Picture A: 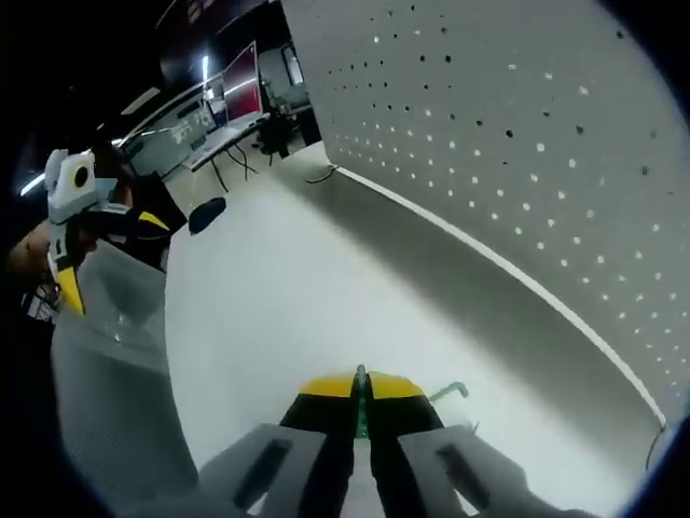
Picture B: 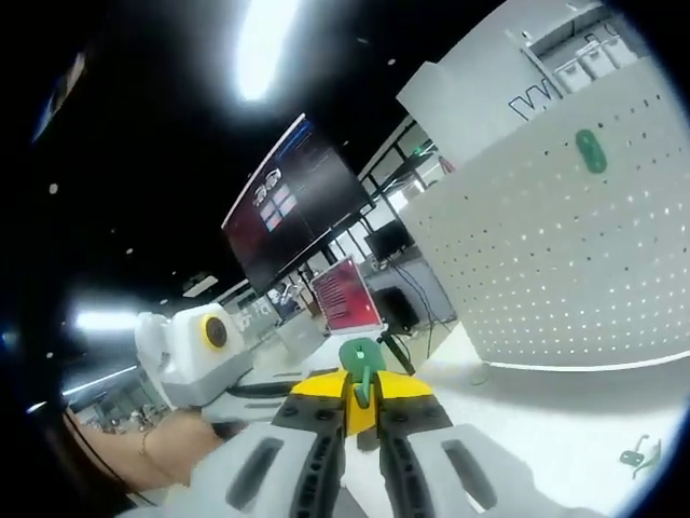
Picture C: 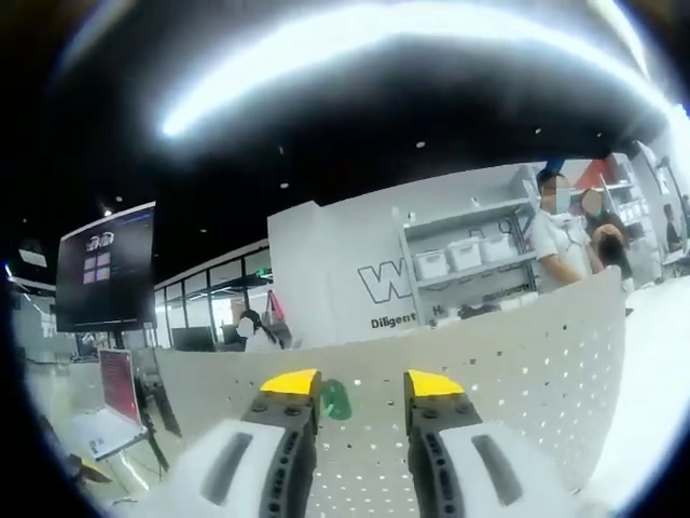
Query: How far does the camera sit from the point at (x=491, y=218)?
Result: ~234.9 centimeters
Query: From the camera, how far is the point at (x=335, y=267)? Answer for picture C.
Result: ~291.5 centimeters
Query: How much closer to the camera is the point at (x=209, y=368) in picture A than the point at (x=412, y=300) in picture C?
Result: 244.4 centimeters
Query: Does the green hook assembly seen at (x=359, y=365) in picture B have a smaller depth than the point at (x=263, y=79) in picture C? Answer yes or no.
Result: Yes
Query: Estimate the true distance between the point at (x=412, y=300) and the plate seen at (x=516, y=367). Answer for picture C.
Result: ~254.5 centimeters
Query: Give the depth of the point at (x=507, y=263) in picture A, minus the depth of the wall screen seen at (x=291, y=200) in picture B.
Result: -44.1 centimeters
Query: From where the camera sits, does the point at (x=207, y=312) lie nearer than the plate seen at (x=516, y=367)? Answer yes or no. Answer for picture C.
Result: No
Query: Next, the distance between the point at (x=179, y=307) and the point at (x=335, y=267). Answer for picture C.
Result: ~446.8 centimeters
